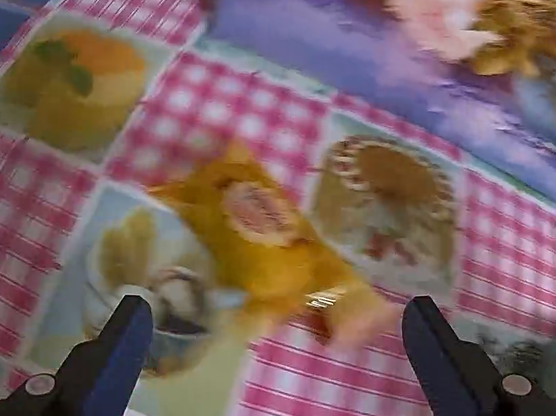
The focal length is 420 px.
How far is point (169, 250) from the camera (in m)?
0.235
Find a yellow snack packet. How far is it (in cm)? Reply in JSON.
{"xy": [267, 249], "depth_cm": 19.9}
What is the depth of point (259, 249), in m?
0.199
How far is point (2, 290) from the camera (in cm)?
19.7
